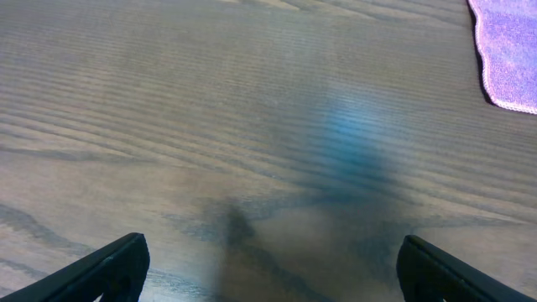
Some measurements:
sideways and up-down end effector shift to the fuzzy purple cloth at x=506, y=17 ... Right by 0.225 m / up by 0.074 m.
forward distance from fingertips along the gripper's pointing direction to the fuzzy purple cloth ... 0.218 m.
